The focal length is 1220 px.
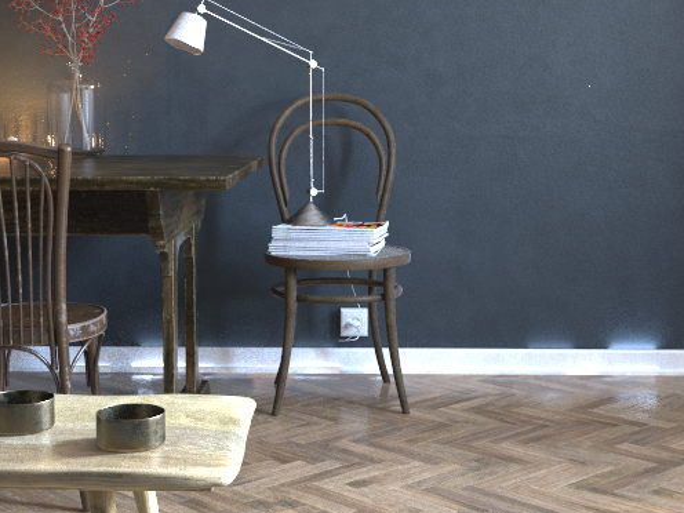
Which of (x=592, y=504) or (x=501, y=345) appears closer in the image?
(x=592, y=504)

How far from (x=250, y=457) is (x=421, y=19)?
1.59 m

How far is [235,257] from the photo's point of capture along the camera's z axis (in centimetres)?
405

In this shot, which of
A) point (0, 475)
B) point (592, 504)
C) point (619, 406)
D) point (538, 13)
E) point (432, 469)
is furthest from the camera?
point (538, 13)

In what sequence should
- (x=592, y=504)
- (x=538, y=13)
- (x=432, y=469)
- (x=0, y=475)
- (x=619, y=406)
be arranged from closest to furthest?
(x=0, y=475), (x=592, y=504), (x=432, y=469), (x=619, y=406), (x=538, y=13)

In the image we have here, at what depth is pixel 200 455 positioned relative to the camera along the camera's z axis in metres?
1.24

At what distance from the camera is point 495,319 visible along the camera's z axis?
4065 mm

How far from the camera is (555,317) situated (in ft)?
13.3

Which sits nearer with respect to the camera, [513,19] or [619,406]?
[619,406]

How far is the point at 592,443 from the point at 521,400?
0.47 m

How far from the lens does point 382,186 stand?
3.83 meters

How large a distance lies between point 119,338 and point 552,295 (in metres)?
1.44

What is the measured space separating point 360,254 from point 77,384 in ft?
3.43

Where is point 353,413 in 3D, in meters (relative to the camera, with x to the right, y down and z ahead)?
(0.03, 0.45, 3.55)

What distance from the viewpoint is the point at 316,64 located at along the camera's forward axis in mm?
3640

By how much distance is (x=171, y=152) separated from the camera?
401 cm

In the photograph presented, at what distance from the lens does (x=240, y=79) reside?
3979mm

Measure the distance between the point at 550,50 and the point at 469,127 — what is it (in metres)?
0.36

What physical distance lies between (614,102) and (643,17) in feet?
0.95

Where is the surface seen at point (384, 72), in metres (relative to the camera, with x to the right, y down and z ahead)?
(0.14, -0.60, 3.97)

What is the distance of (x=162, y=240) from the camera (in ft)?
9.84

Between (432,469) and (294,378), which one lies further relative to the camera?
(294,378)

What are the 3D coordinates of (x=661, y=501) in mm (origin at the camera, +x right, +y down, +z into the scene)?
(715, 546, 2791)
